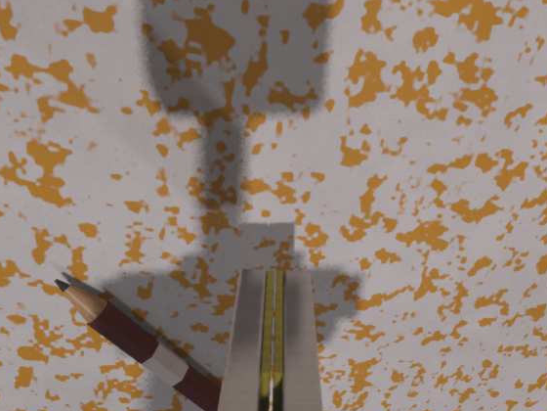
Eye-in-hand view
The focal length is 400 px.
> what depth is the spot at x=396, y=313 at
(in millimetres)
approx. 162 mm
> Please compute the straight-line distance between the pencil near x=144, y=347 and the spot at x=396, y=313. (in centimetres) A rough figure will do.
approx. 10 cm
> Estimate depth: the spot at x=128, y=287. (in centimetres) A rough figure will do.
approx. 14 cm
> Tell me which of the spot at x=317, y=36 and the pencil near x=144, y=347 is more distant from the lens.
the pencil near x=144, y=347
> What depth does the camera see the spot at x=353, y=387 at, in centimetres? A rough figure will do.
approx. 18 cm
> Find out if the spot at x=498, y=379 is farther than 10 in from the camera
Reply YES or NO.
NO
